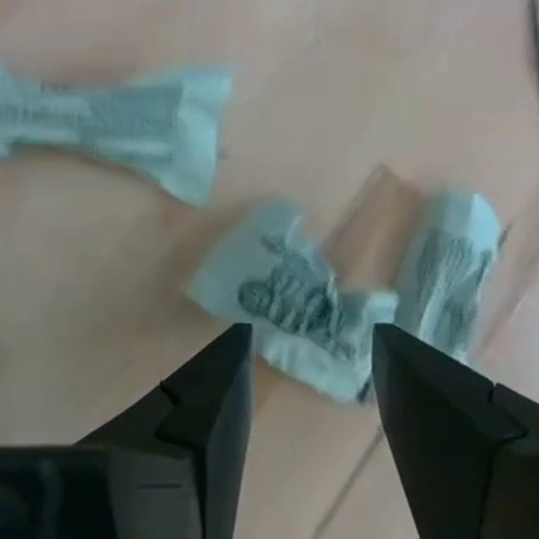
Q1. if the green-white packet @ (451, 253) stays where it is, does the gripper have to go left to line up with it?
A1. no

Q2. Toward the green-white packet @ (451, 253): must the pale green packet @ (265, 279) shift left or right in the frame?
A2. right

